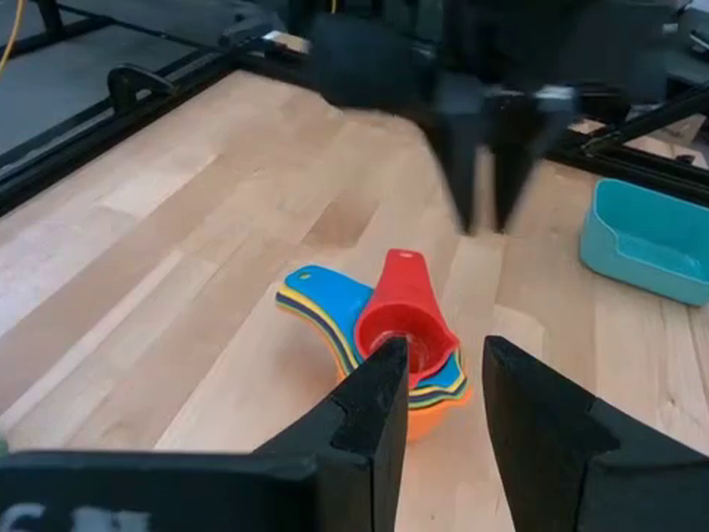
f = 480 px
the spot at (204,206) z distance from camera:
18.9 inches
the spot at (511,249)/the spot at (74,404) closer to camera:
the spot at (74,404)
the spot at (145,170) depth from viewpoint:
20.2 inches
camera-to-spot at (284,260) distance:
17.2 inches
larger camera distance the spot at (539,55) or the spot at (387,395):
the spot at (539,55)
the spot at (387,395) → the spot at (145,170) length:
19.8 inches
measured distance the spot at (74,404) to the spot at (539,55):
13.3 inches
